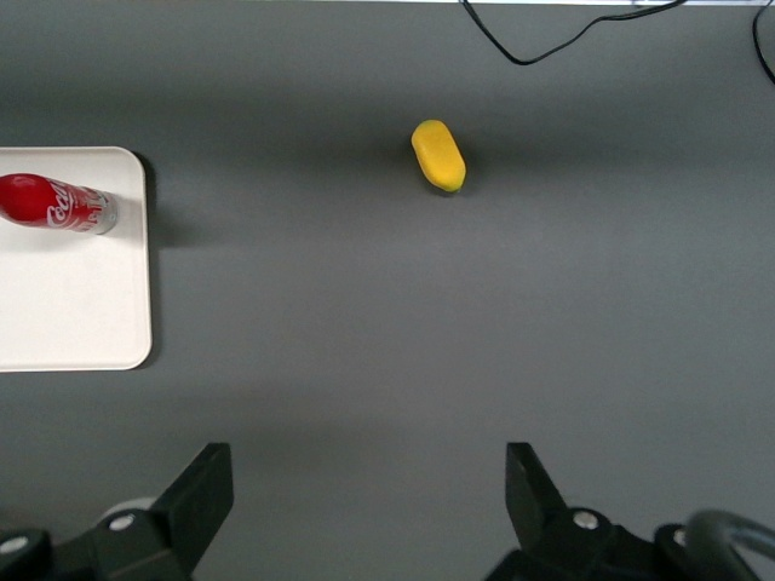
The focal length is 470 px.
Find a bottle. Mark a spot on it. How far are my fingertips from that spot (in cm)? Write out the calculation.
Where the fingertips would meet: pixel (363, 451), depth ≈ 15.5 cm
Bottle: pixel (55, 201), depth ≈ 44.8 cm
Forward = object depth − fingertip depth = 44.8 − 15.5 = 29.3 cm
Right of the fingertips ≈ -31.8 cm
Down from the fingertips ≈ -14.0 cm
Total distance = √(forward² + right² + down²) = √(29.3² + (-31.8)² + (-14.0)²) = 45.5 cm
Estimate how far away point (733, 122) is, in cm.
58.7
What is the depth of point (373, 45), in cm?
56.5
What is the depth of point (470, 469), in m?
0.591
